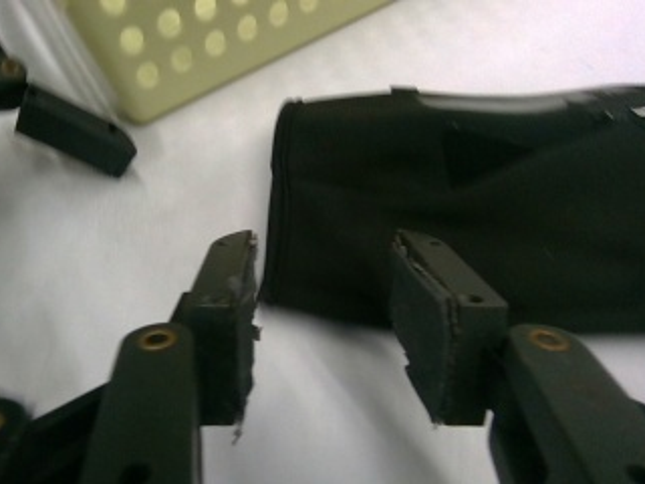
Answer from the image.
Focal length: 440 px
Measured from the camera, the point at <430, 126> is 15.0 cm away.
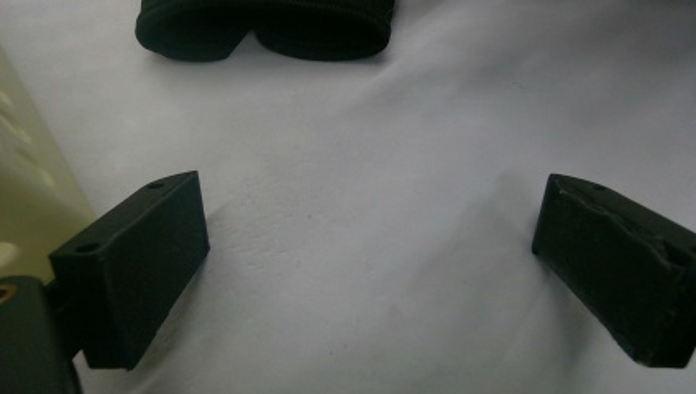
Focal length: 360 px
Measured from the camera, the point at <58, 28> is 13.1 cm away.
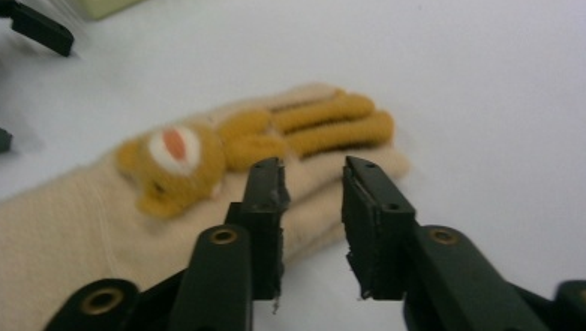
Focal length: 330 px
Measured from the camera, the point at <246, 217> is 7.6 cm away.
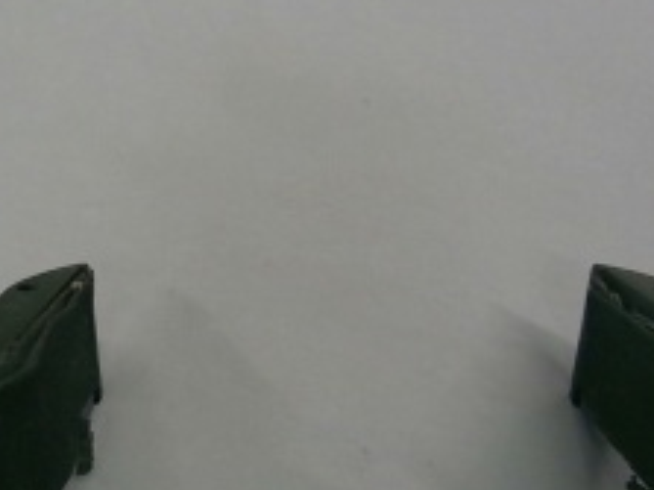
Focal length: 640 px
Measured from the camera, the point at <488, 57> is 15.1 cm away.
